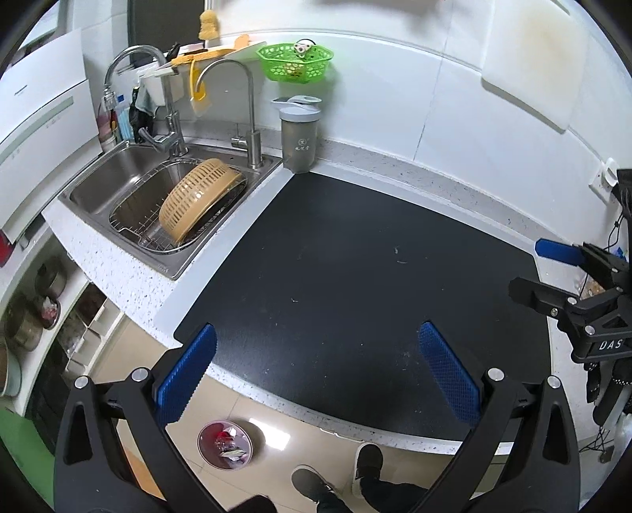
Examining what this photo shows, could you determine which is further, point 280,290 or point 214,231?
point 214,231

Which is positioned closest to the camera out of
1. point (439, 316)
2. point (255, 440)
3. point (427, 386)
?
point (427, 386)

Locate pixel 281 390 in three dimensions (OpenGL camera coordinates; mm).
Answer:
(-41, -162, -258)

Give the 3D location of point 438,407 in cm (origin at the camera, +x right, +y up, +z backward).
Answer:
(16.4, -20.2, -24.6)

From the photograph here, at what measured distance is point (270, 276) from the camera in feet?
1.184

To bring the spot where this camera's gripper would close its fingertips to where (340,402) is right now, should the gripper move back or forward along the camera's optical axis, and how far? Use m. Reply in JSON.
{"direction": "forward", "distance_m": 0.123}

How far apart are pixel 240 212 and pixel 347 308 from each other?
0.270m

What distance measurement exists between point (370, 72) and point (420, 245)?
1.245 ft

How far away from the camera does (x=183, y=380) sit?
0.073m

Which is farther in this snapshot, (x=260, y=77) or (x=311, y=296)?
(x=260, y=77)

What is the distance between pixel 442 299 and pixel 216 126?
740 millimetres

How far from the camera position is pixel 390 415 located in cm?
24.2

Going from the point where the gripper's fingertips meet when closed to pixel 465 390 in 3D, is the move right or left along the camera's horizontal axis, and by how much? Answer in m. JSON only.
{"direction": "right", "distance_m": 0.052}

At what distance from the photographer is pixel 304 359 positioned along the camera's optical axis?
28.6 cm

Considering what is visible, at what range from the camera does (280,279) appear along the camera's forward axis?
359 millimetres

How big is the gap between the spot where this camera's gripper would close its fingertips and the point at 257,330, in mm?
202

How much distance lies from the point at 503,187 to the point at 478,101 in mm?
222

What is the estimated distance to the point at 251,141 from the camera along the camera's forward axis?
1.643ft

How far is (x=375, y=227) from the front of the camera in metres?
0.448

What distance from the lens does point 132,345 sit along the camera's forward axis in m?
0.975

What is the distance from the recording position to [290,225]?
0.432 meters

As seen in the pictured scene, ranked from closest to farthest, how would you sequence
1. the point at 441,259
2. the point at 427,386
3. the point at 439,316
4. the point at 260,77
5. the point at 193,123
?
the point at 427,386
the point at 439,316
the point at 441,259
the point at 260,77
the point at 193,123

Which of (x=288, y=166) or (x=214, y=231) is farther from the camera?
(x=288, y=166)

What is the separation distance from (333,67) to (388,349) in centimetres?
55.4

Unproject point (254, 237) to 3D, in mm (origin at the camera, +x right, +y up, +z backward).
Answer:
(-105, 31, -407)

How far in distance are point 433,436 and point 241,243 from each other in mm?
414

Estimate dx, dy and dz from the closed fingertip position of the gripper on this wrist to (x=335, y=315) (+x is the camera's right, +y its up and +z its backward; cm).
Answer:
(2.8, -4.8, -19.9)
